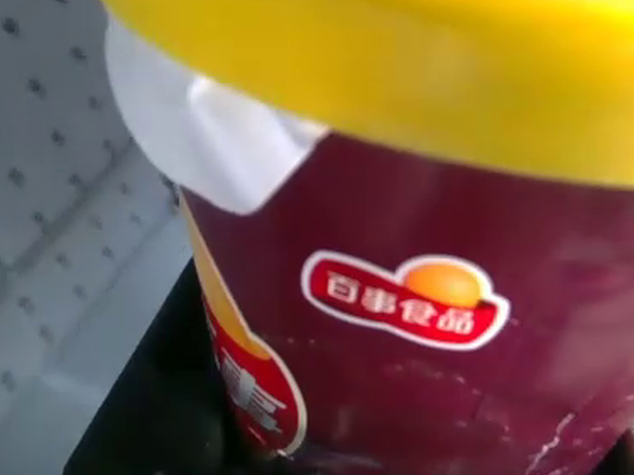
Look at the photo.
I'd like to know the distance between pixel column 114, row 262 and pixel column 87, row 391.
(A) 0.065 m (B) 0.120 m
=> A
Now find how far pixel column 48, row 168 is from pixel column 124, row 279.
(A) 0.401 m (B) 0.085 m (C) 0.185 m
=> B
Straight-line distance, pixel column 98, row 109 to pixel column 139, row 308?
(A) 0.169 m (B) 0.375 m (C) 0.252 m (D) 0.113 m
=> D
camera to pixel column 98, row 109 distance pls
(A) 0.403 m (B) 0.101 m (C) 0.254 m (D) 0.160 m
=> C
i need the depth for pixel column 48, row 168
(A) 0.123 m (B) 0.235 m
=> B
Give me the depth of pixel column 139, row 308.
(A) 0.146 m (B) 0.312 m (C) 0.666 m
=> B
